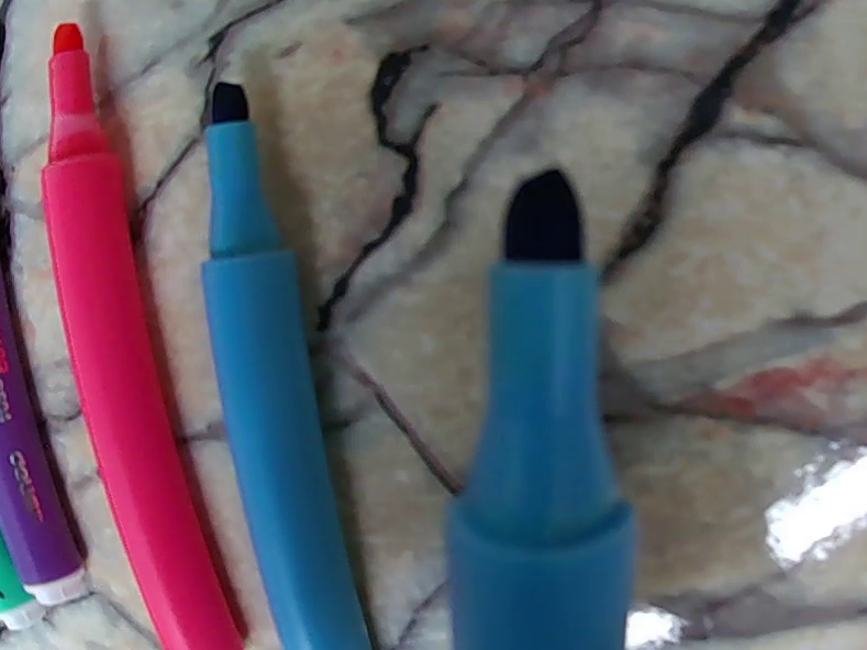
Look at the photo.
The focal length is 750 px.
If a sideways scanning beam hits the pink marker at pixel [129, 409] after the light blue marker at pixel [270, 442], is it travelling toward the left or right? Left.
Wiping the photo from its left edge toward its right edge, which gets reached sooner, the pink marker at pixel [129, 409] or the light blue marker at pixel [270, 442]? The pink marker.
